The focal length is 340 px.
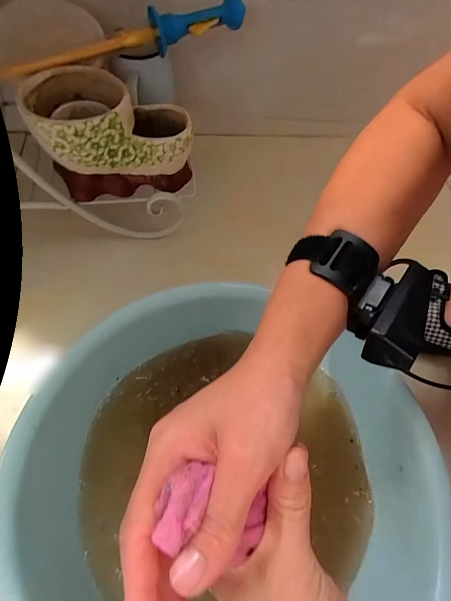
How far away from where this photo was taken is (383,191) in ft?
0.700

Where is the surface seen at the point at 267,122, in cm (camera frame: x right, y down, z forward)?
(8.3, -35.4, 67.3)

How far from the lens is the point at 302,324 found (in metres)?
0.197

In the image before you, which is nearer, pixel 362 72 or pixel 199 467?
pixel 199 467

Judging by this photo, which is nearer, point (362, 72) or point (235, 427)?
point (235, 427)

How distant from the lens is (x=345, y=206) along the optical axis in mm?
222

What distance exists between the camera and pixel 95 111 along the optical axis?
0.429 m

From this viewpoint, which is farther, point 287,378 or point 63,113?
point 63,113

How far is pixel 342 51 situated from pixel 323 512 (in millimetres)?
708

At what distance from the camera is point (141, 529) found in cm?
15.6

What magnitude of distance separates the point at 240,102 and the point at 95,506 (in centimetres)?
66.7

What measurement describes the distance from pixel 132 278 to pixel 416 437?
1.412ft

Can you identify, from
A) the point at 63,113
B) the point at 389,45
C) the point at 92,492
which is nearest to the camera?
the point at 92,492

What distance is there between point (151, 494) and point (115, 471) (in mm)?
213

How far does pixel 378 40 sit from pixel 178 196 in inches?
19.06

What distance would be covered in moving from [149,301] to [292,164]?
507 millimetres

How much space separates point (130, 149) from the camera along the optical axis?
406mm

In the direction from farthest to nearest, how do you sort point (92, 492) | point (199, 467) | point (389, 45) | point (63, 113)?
1. point (389, 45)
2. point (63, 113)
3. point (92, 492)
4. point (199, 467)

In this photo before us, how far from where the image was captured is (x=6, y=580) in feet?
0.783

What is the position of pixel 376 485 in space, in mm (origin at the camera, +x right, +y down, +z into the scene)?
(147, 180, 330)

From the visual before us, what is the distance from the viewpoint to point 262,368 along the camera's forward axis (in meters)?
0.185

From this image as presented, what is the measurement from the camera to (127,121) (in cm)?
39.8

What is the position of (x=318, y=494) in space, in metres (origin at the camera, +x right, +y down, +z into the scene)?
(0.093, 0.194, 0.339)
